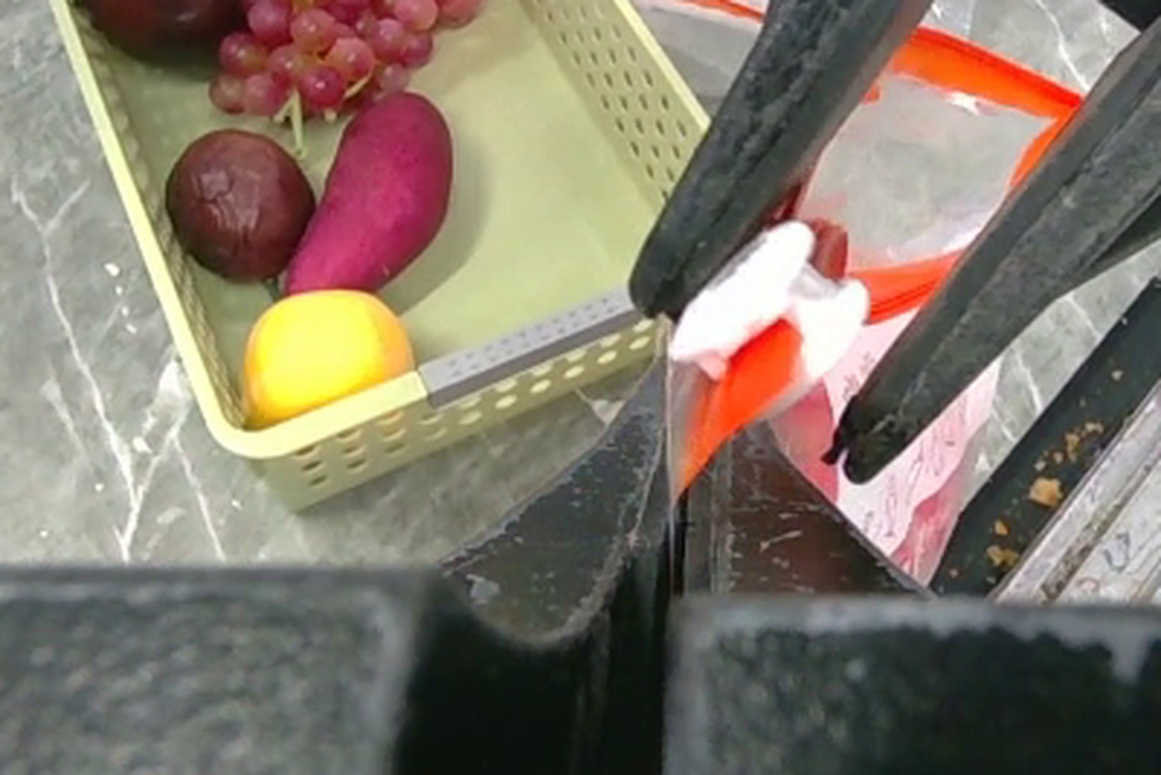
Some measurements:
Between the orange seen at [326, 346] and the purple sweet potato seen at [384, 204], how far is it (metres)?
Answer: ~0.077m
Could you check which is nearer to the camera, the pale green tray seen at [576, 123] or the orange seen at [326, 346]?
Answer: the orange
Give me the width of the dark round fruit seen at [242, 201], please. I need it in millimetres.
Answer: ~55mm
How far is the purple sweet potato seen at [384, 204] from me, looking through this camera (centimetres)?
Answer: ~46.1cm
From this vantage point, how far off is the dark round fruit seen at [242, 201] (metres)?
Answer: ~0.445m
